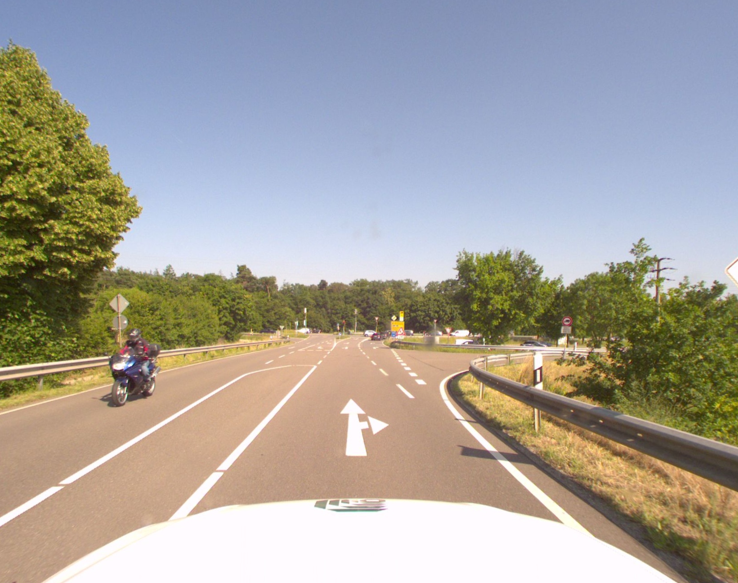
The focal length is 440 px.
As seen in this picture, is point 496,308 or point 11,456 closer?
point 11,456

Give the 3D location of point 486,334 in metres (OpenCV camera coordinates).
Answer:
(11.26, 4.17, 42.68)

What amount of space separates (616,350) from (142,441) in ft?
38.3

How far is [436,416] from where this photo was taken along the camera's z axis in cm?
812

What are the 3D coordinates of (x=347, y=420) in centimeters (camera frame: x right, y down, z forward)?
(-39, 230, 766)

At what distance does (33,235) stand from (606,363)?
16925 millimetres

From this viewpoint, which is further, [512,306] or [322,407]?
[512,306]

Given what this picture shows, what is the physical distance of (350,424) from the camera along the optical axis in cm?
730

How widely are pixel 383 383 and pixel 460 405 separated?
4.78m

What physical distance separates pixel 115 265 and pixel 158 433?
11472mm

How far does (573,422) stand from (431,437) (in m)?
1.93

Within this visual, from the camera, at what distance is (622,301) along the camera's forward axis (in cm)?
1152

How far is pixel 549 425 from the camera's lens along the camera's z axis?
27.8ft

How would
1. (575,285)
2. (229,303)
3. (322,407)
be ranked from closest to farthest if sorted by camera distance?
(322,407) < (575,285) < (229,303)

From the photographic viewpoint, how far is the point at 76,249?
13284 millimetres

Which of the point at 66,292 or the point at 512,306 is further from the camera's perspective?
the point at 512,306

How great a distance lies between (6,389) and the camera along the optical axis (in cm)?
1255

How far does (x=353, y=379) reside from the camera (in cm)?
1473

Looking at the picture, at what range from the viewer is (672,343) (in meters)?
10.5

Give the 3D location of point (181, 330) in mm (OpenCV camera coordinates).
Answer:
(-19827, 4148, 44919)

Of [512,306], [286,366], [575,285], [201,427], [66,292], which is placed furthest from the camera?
[575,285]

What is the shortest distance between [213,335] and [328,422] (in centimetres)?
5266

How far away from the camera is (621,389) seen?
1193 cm
